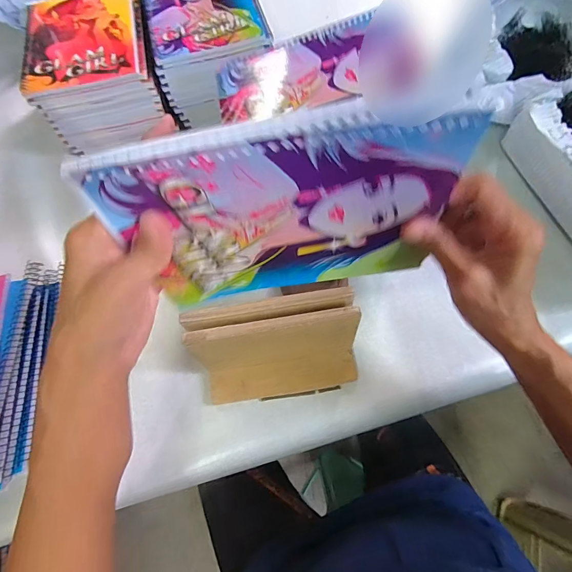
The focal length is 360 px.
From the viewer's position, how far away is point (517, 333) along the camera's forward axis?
24.4 centimetres

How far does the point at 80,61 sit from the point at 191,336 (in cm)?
42.1

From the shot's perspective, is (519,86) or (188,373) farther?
(519,86)

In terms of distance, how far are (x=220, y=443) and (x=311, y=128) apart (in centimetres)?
32.6

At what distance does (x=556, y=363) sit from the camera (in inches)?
10.00

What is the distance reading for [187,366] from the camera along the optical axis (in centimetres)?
41.1

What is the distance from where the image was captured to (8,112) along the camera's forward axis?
0.619 meters

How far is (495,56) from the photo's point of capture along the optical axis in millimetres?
475

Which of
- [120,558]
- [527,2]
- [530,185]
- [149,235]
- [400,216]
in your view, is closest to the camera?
[149,235]

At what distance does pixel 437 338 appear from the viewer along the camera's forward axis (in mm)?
404

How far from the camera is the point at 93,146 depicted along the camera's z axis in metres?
0.547

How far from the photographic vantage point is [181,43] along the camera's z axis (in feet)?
1.569

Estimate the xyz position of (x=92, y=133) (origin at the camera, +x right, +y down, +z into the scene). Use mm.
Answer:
(-281, -222, 529)

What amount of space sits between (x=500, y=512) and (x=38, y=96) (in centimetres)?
136.8

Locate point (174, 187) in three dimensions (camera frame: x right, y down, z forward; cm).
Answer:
(-5.7, -5.0, 18.6)

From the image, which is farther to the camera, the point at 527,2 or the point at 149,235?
the point at 527,2

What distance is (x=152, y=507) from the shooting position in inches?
45.23

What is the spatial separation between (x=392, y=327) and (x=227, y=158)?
30.7cm

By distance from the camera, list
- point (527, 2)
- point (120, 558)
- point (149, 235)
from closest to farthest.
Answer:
point (149, 235) < point (527, 2) < point (120, 558)

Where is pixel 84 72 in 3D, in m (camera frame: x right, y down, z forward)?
(-0.260, -0.277, 0.470)

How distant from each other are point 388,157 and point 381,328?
0.881 feet

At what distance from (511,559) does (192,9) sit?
2.529ft

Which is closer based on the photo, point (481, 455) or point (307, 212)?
point (307, 212)
